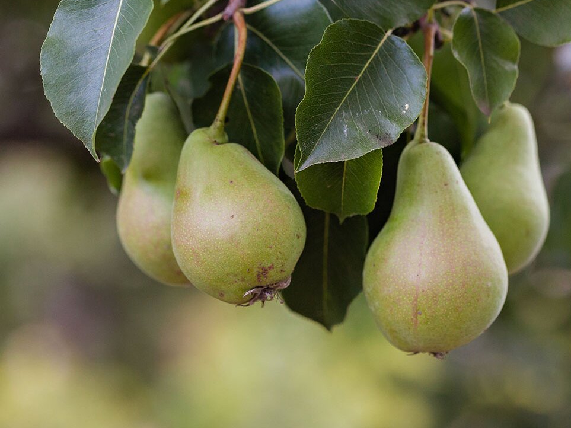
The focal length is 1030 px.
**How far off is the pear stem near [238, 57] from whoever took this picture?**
approx. 452 millimetres

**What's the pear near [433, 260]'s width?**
approx. 59 millimetres

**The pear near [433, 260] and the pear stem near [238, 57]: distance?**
approx. 123 millimetres

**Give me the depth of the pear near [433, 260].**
approx. 442 millimetres

